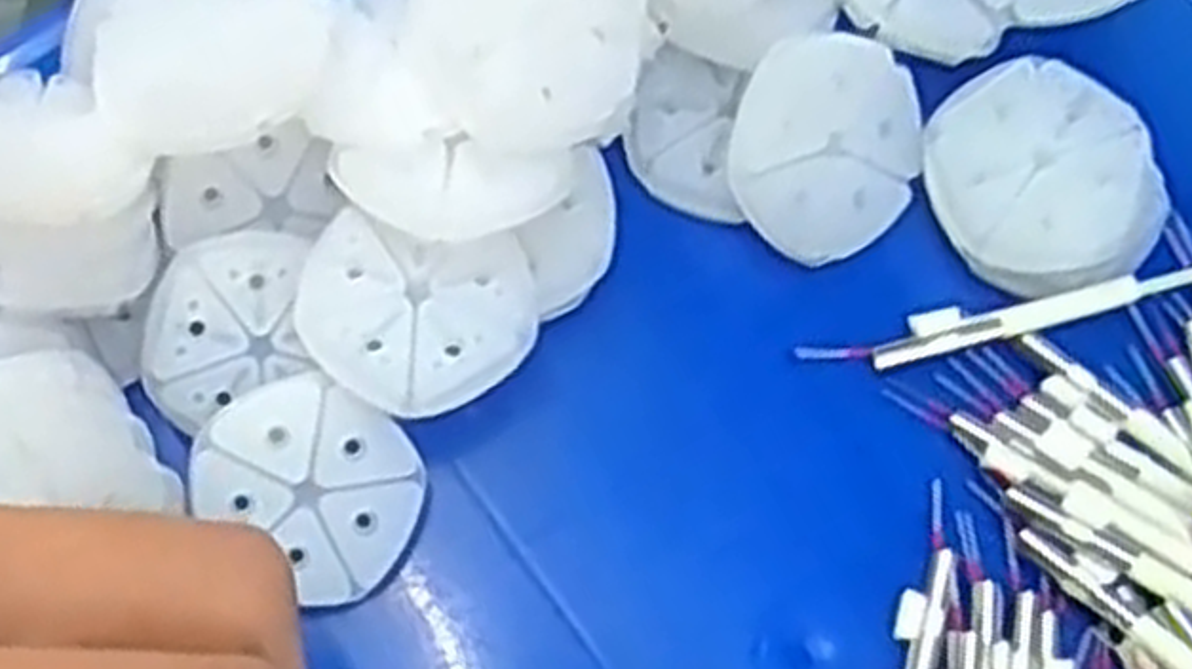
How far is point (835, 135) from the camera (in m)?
0.261
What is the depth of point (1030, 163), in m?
0.261
